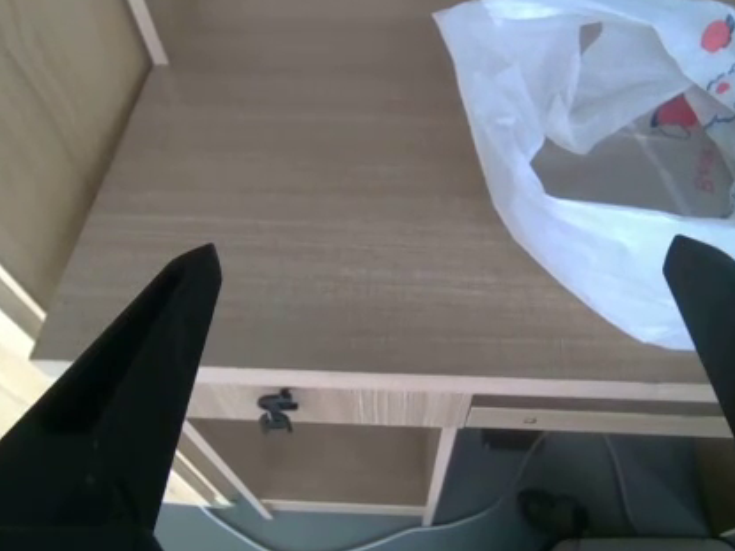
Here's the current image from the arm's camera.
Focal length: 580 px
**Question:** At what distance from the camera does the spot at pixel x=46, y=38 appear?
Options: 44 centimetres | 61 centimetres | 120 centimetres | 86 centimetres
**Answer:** 44 centimetres

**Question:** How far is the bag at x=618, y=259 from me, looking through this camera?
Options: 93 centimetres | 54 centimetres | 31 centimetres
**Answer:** 31 centimetres

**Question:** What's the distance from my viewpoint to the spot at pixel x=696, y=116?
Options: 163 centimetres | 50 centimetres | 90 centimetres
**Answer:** 50 centimetres

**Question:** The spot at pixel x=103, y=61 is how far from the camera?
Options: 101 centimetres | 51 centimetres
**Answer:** 51 centimetres

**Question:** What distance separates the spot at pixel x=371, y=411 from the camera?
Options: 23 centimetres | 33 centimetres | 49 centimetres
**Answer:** 49 centimetres

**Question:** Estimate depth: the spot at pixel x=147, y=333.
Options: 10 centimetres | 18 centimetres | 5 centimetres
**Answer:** 10 centimetres

